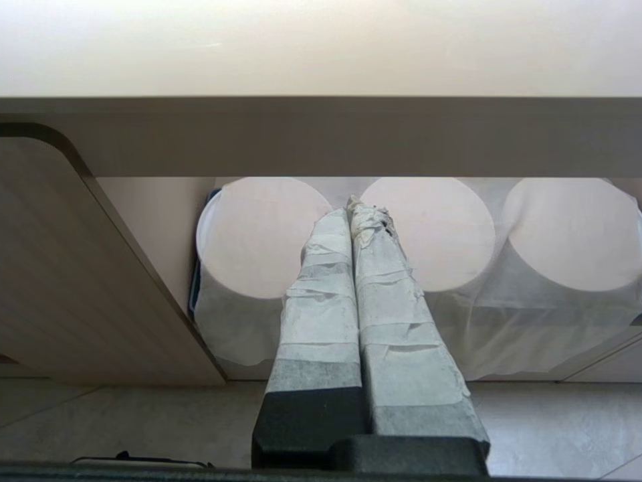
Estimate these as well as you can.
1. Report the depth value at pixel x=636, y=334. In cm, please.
77.7
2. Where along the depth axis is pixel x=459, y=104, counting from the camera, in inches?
12.2
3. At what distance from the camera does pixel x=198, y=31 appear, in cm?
34.3
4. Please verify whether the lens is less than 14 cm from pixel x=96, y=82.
no
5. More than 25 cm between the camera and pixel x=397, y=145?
yes
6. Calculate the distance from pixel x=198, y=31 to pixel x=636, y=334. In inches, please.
34.3
